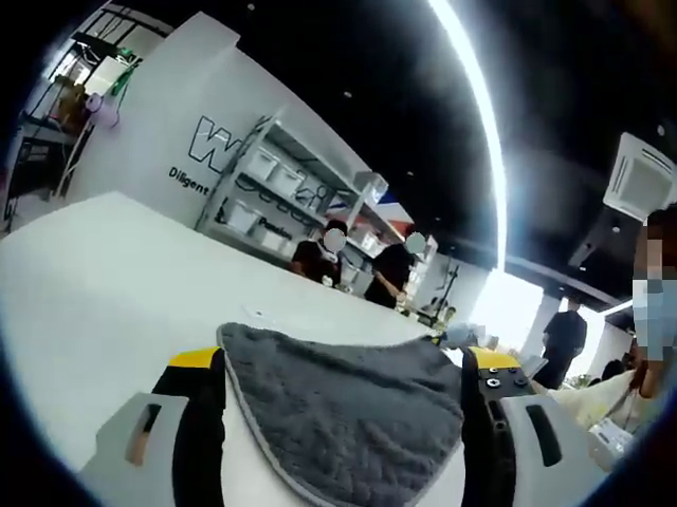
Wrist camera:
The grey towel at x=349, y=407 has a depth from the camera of 23.3 centimeters.
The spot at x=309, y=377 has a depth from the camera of 26.7 centimeters.
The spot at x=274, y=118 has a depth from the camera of 173.9 centimeters.
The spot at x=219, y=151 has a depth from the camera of 203.1 centimeters.
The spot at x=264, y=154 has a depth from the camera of 184.9 centimeters.
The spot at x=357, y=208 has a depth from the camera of 278.6 centimeters.
